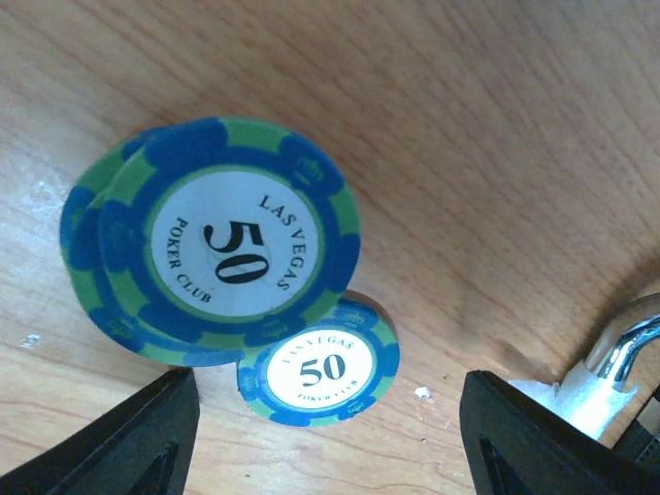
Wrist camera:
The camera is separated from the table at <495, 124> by 79 millimetres.
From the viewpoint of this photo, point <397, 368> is 101 millimetres away.
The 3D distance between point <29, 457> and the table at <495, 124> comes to 131 millimetres.
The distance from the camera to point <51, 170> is 68 millimetres.
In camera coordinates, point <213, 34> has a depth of 63 millimetres.
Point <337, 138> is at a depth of 74 millimetres.
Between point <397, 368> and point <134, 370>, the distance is 62 millimetres.
